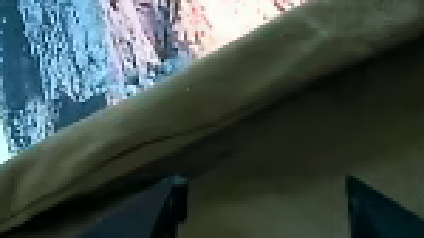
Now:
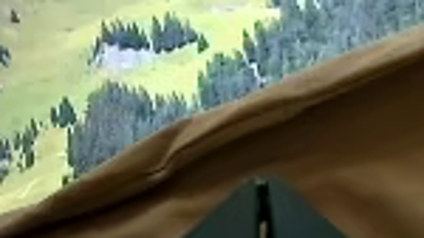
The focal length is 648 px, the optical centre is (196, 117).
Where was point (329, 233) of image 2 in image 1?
on the gripper
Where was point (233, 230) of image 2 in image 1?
on the gripper
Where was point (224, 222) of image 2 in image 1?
on the gripper
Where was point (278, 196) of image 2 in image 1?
on the gripper
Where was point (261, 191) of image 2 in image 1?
on the gripper
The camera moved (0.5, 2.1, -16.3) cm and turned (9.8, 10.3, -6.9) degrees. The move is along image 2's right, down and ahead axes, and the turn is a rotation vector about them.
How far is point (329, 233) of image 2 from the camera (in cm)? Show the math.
In image 1: it moves with the camera, so can't triangulate
Depth ≈ 12.7 cm
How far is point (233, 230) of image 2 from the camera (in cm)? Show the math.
In image 1: it moves with the camera, so can't triangulate
Depth ≈ 13.0 cm
